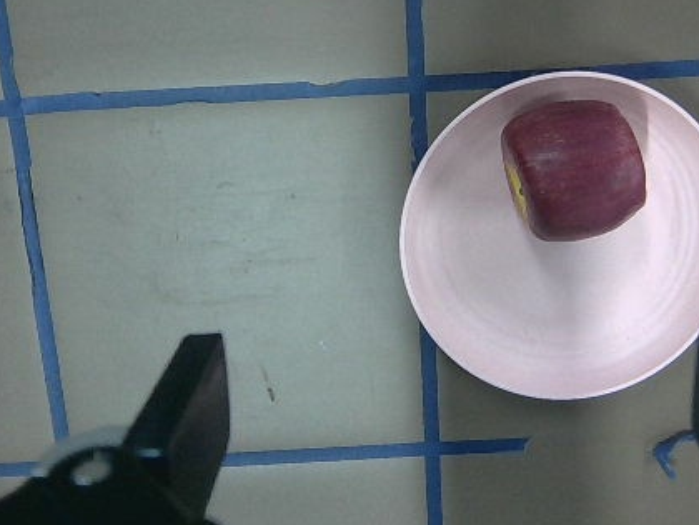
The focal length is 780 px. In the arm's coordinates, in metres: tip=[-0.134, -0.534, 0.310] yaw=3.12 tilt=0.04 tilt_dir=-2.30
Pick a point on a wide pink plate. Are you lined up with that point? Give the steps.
Wide pink plate: at (558, 320)
Spot straight below the gripper: (419, 139)
Offset right in the picture: about 0.084 m
Offset up in the picture: about -0.114 m
Picture right, in the arm's axes = (cos(yaw), sin(yaw)) = (cos(3.12), sin(3.12)) = (-1.000, 0.022)
Picture up, in the arm's axes = (-sin(yaw), cos(yaw)) = (-0.022, -1.000)
Move = offset right * picture right + offset up * picture up = 0.084 * (-1.000, 0.022) + (-0.114) * (-0.022, -1.000) = (-0.081, 0.116) m
Goal = tip + move = (-0.134, -0.534) + (-0.081, 0.116) = (-0.215, -0.418) m
Distance to move = sqrt((-0.081)^2 + 0.116^2) = 0.141 m
Lined up (within 0.02 m)? 0.141 >= 0.02, so no
